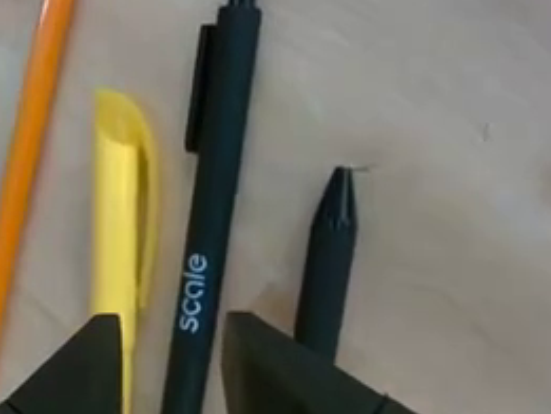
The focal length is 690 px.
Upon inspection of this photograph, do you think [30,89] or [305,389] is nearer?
[305,389]

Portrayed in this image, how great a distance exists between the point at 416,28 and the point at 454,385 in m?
0.08

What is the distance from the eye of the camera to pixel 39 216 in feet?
0.55

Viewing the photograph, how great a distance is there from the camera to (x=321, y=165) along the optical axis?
0.16 m

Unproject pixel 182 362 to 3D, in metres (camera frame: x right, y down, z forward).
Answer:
(-0.022, 0.036, 0.158)

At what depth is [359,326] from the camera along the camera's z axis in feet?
0.52

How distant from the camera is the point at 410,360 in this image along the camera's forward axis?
15.8cm

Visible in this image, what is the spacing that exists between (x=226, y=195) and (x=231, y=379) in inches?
2.41

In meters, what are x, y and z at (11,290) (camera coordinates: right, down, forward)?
(-0.068, 0.022, 0.169)

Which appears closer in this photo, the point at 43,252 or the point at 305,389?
the point at 305,389

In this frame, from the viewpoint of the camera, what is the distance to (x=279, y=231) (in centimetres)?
16.1

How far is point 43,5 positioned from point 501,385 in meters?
0.14

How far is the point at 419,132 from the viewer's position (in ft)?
0.52

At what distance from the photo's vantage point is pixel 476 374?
0.16 meters

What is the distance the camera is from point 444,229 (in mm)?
157

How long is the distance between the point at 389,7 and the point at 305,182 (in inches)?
1.62

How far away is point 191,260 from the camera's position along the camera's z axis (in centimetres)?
15.7

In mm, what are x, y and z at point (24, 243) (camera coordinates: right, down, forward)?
(-64, 9, 168)

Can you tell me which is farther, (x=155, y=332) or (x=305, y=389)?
(x=155, y=332)

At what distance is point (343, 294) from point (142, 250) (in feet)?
0.15

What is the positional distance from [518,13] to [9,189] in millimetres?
120
